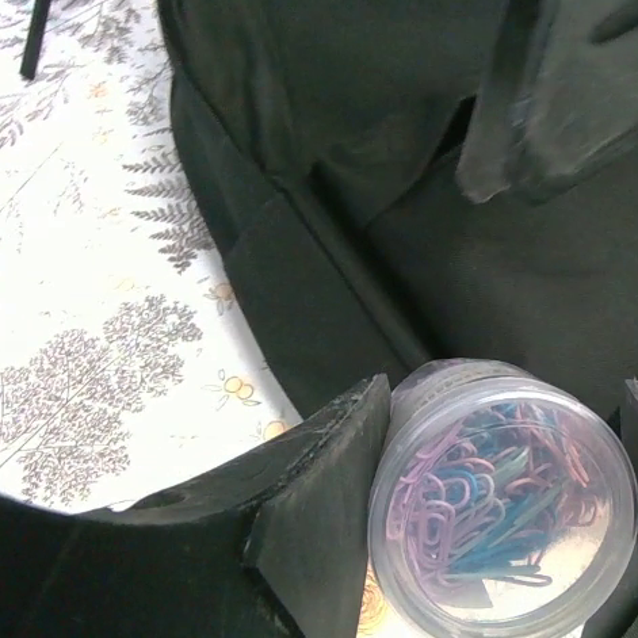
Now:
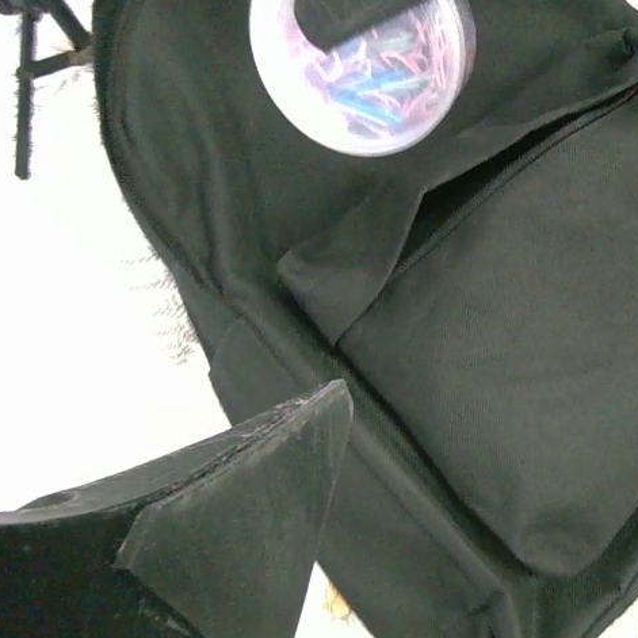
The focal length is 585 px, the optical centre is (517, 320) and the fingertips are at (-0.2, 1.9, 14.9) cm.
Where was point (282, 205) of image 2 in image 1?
[325, 102]
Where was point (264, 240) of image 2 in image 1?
[307, 130]
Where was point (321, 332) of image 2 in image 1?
[352, 218]
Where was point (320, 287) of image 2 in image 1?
[357, 176]
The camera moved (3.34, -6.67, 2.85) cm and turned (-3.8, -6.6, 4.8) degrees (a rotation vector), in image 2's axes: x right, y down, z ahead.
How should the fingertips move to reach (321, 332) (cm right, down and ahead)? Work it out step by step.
Same point in image 1: (352, 218)
Lens distortion: small
Corrected for the turn = (352, 218) rotated by (3.8, 6.6, -4.8) degrees = (412, 192)
Shift in y = 192 - 332 = -140 px
Pixels from centre = 192 - 320 = -128 px
Depth = (focal length * move down - pixels from centre * move ahead) / shift = (585 * (-6.67) - (-128) * 2.85) / (-140) = (-3901.95 - (-364.8)) / (-140) = -3537.15 / (-140) = 25.3 cm
Right of the camera = (x - centre x) * depth / focal length = (321 - 517) * 25.3 / 585 = -8.5 cm
Down from the camera = (y - centre y) * depth / focal length = (332 - 320) * 25.3 / 585 = 0.5 cm
Offset = (right, down, depth) - fingertips = (-8.5, 0.5, 25.3) - (-0.2, 1.9, 14.9) = (-8.3, -1.4, 10.4) cm
Between the fingers? no
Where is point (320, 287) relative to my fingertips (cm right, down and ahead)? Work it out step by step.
Same point in image 1: (357, 176)
Lens distortion: small
Corrected for the turn = (357, 176) rotated by (3.8, 6.6, -4.8) degrees = (412, 150)
Shift in y = 150 - 287 = -137 px
Pixels from centre = 150 - 320 = -170 px
Depth = (focal length * move down - pixels from centre * move ahead) / shift = (585 * (-6.67) - (-170) * 2.85) / (-137) = (-3901.95 - (-484.5)) / (-137) = -3417.45 / (-137) = 24.9 cm
Right of the camera = (x - centre x) * depth / focal length = (320 - 517) * 24.9 / 585 = -8.4 cm
Down from the camera = (y - centre y) * depth / focal length = (287 - 320) * 24.9 / 585 = -1.4 cm
Offset = (right, down, depth) - fingertips = (-8.4, -1.4, 24.9) - (-0.2, 1.9, 14.9) = (-8.2, -3.3, 10.0) cm
Between the fingers? no
